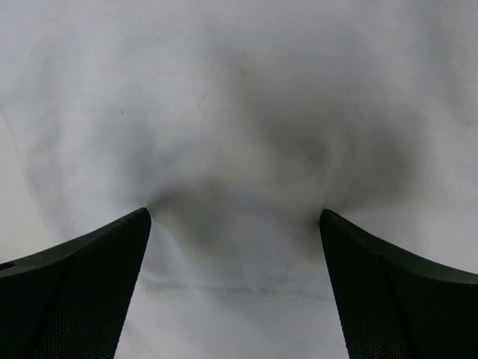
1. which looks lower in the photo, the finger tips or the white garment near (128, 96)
the finger tips
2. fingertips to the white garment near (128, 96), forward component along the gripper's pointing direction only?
23 mm
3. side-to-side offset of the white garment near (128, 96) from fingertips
left: 43 mm
